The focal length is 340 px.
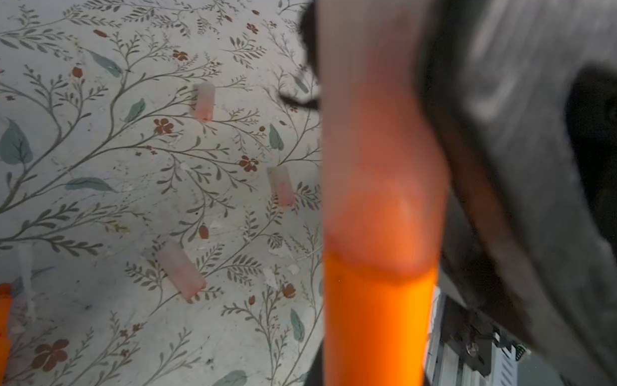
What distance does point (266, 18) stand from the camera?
1.554 ft

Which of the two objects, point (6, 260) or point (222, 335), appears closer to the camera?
point (6, 260)

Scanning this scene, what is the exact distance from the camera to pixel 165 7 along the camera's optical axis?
373mm

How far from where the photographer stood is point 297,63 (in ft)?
1.513

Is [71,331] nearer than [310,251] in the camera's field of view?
Yes

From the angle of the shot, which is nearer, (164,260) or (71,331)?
(71,331)

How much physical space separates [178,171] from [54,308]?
0.367ft

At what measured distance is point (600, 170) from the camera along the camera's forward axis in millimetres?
59

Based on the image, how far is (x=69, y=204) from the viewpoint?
241 millimetres

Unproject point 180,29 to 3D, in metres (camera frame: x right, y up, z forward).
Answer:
(-0.131, 0.162, 0.369)

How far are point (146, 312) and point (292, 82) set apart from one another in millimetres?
293

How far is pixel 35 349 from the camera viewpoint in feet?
0.665

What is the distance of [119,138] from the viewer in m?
0.278

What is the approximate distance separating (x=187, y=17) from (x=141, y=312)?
0.958ft

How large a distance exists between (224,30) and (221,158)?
0.587ft

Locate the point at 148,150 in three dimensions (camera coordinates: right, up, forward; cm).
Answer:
(-12.1, 3.3, 28.6)

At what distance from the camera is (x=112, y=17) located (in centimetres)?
32.9

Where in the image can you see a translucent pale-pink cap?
[382, 14]
